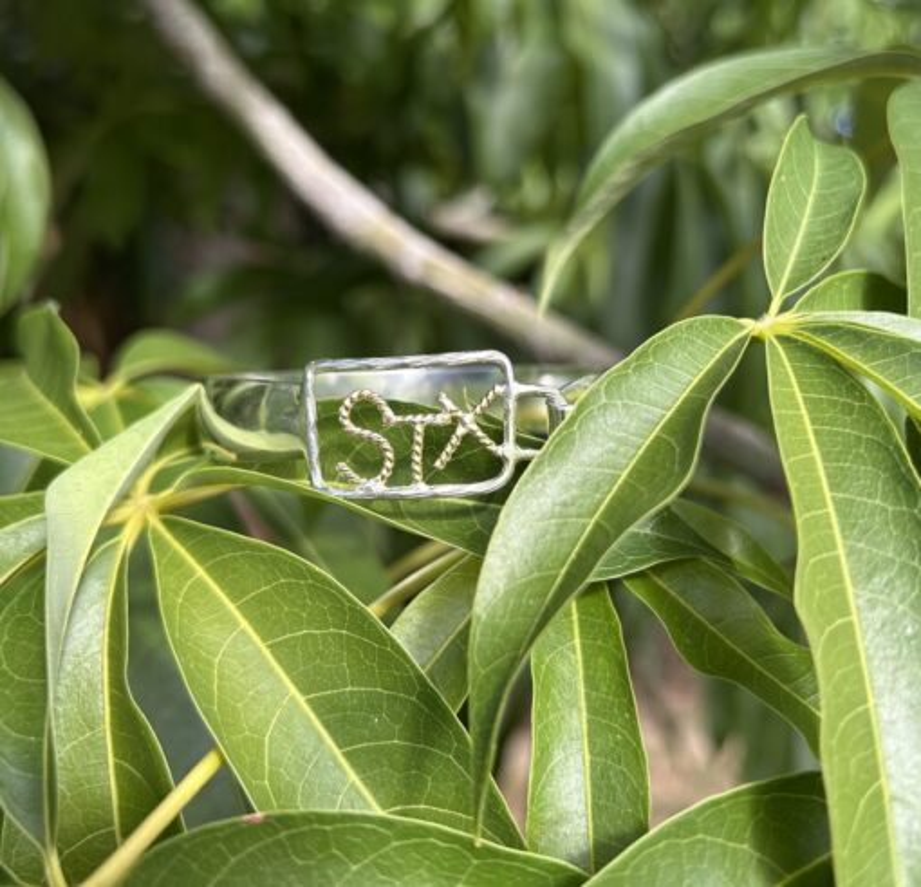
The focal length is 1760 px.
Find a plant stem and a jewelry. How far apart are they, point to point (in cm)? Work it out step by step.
Plant stem: at (414, 582), depth ≈ 28.7 cm
Jewelry: at (392, 420), depth ≈ 28.0 cm
Offset in the image plane ≈ 2.7 cm
Depth offset = 28.7 - 28.0 = 0.7 cm
Distance = √(offset in the image plane² + depth offset²) = √(2.7² + 0.7²) = 2.8 cm
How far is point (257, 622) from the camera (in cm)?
26.7
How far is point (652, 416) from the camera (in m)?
0.254
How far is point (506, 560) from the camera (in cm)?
24.0
